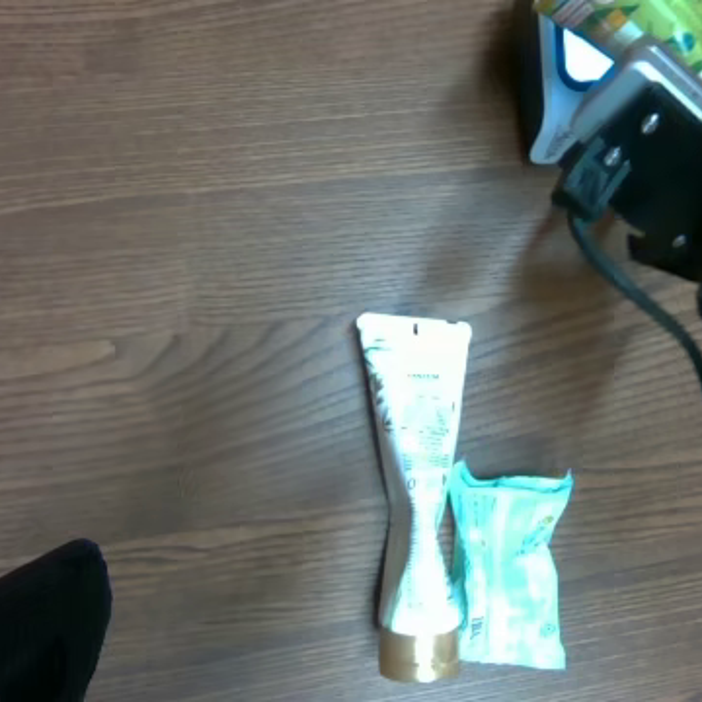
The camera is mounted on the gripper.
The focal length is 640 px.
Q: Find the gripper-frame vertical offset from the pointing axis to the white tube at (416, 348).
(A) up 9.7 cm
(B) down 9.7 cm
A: (B)
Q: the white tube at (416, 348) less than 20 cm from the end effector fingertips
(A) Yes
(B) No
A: (B)
